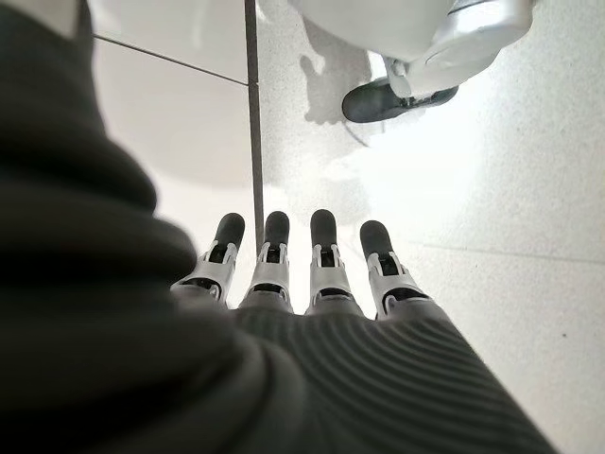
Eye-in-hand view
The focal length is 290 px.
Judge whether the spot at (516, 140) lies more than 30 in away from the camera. No
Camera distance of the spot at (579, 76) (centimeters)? 44.3 cm
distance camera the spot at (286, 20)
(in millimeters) 560 mm
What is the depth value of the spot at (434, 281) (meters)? 0.591 m
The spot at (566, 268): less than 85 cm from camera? Yes
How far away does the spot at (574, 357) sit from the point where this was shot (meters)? 0.542 m
